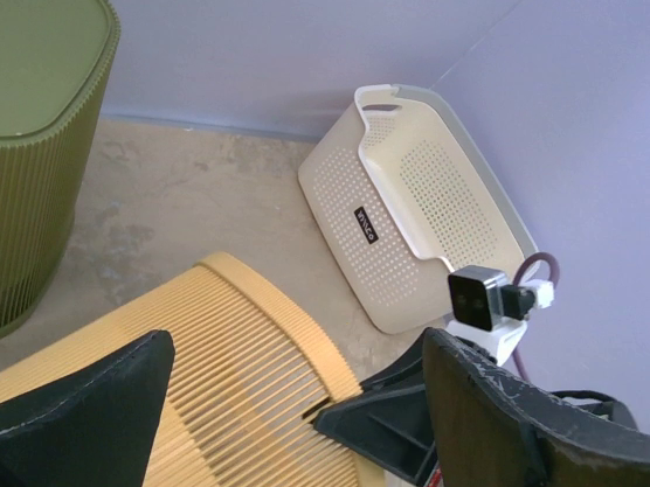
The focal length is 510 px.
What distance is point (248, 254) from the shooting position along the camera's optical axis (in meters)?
0.75

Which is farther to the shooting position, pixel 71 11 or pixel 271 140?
pixel 271 140

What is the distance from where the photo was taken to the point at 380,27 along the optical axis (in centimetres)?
78.9

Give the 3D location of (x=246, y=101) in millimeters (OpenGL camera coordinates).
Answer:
(-129, 231, -822)

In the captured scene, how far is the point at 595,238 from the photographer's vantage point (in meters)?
0.79

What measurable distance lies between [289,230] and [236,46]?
286 millimetres

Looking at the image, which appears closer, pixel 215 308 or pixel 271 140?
pixel 215 308

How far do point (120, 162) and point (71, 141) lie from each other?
35.6 centimetres

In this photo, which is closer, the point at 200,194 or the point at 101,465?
the point at 101,465

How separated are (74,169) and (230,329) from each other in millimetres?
199

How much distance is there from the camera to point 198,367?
30.4cm

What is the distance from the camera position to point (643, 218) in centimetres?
73.8

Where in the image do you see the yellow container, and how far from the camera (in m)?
(208, 367), 0.305 m

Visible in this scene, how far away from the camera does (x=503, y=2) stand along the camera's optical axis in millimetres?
847

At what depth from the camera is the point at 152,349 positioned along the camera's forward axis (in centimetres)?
12.6

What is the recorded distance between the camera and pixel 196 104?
2.582ft

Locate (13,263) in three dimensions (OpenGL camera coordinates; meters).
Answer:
(-0.259, -0.017, -0.414)

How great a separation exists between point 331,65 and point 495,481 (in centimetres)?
81.0
